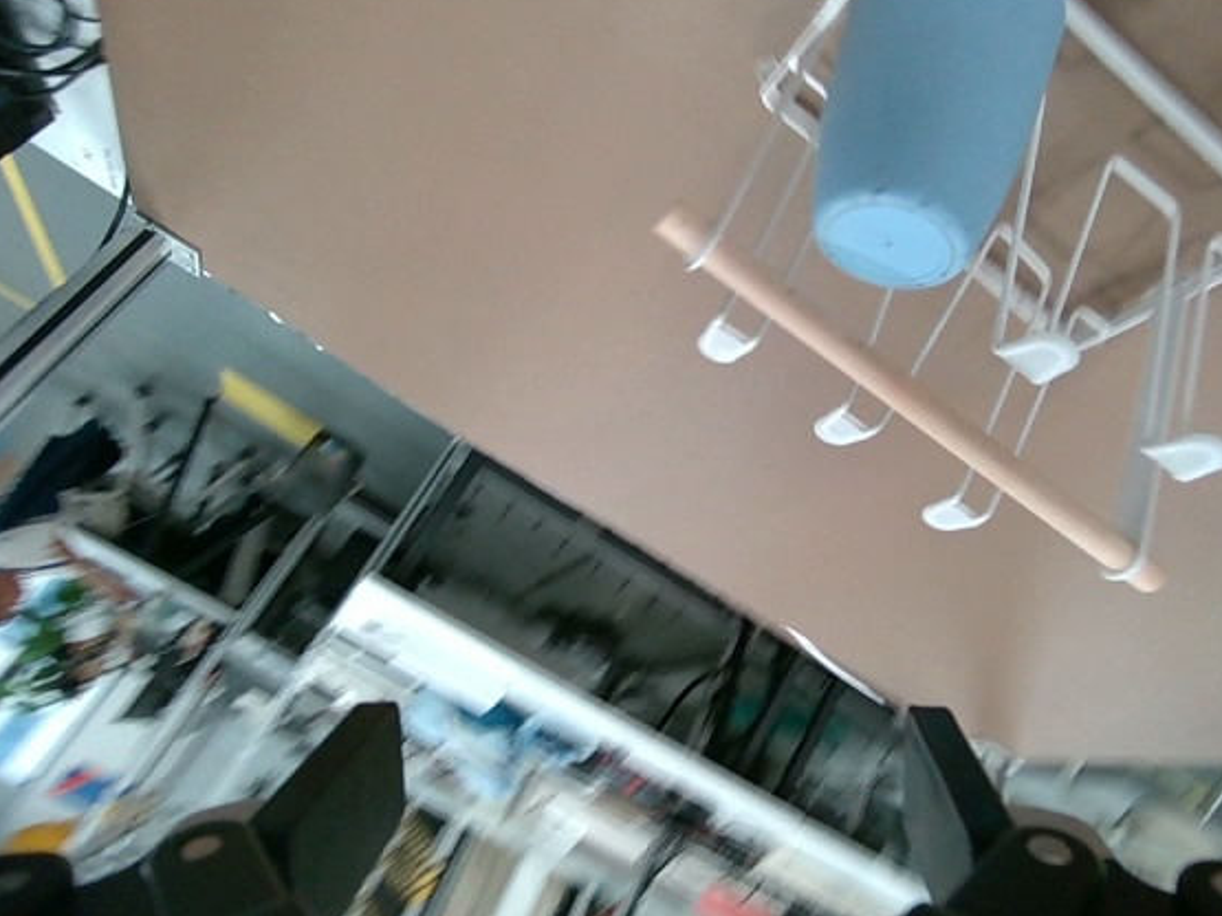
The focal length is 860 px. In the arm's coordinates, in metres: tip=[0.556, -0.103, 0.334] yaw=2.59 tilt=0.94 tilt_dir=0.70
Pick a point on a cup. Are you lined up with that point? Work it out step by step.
Cup: at (932, 106)
Spot straight below the gripper: (902, 192)
Error right in the image ≈ 0.000 m
Error up in the image ≈ 0.010 m
Image right, in the arm's axes = (cos(yaw), sin(yaw)) = (cos(2.59), sin(2.59)) = (-0.852, 0.524)
Image up, in the arm's axes = (-sin(yaw), cos(yaw)) = (-0.524, -0.852)
Move = error right × image right + error up × image up = 0.000 × (-0.852, 0.524) + 0.010 × (-0.524, -0.852) = (-0.005, -0.009) m
Target = tip + move = (0.556, -0.103) + (-0.005, -0.009) = (0.551, -0.112) m
Distance to move = √((-0.005)² + (-0.009)²) = 0.010 m
Lined up (within 0.02 m)? 0.010 < 0.02, so yes
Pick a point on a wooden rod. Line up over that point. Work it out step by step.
Wooden rod: at (963, 441)
Spot straight below the gripper: (902, 192)
Error right in the image ≈ 0.043 m
Error up in the image ≈ -0.099 m
Image right, in the arm's axes = (cos(yaw), sin(yaw)) = (cos(2.59), sin(2.59)) = (-0.852, 0.524)
Image up, in the arm's axes = (-sin(yaw), cos(yaw)) = (-0.524, -0.852)
Move = error right × image right + error up × image up = 0.043 × (-0.852, 0.524) + (-0.099) × (-0.524, -0.852) = (0.015, 0.107) m
Target = tip + move = (0.556, -0.103) + (0.015, 0.107) = (0.571, 0.004) m
Distance to move = √(0.015² + 0.107²) = 0.108 m
Lined up before moving (within 0.02 m)? 0.108 ≥ 0.02, so no
